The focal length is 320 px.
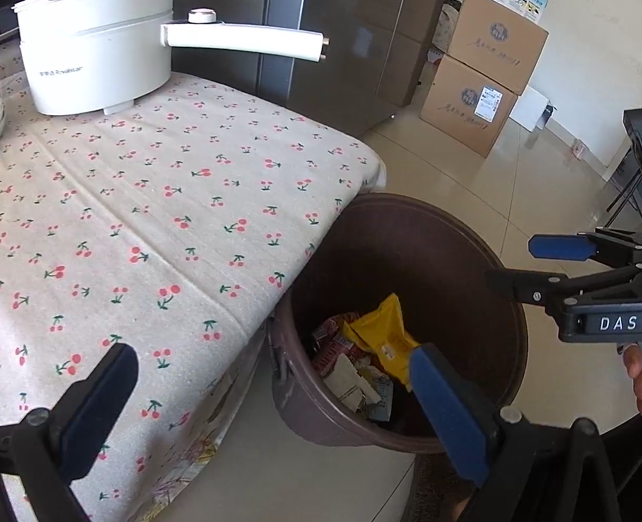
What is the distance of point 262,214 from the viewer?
0.25 m

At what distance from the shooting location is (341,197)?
0.28 m

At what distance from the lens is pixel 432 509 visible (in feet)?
1.13

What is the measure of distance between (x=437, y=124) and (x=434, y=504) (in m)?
1.25

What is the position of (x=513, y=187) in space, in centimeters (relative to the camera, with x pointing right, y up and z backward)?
(76.5, 27.5, -108.5)

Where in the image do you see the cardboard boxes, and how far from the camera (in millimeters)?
[491,37], 849 millimeters

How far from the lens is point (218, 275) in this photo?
204 mm

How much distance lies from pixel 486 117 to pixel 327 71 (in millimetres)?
840

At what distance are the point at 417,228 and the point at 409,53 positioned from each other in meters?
0.79

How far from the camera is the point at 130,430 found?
131 mm

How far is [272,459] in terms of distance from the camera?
16.02 inches

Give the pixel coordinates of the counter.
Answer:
(139, 218)

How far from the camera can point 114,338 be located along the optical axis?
0.518ft

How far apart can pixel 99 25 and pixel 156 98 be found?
0.14 metres

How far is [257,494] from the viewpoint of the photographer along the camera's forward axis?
37.0cm

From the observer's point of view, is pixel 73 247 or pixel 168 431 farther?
pixel 73 247

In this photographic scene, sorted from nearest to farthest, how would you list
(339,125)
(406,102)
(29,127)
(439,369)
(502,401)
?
(439,369) < (502,401) < (29,127) < (339,125) < (406,102)

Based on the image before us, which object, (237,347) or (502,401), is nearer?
(237,347)

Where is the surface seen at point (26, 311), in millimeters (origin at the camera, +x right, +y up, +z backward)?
(-194, -36, -147)
